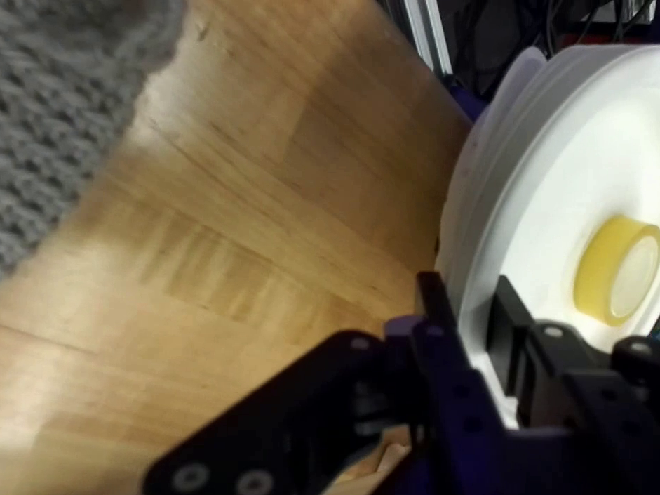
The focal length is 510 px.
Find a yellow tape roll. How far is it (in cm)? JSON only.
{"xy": [615, 271], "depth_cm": 20.4}
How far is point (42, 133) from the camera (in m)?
0.119
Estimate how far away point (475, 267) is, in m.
0.147
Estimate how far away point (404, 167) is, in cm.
21.8
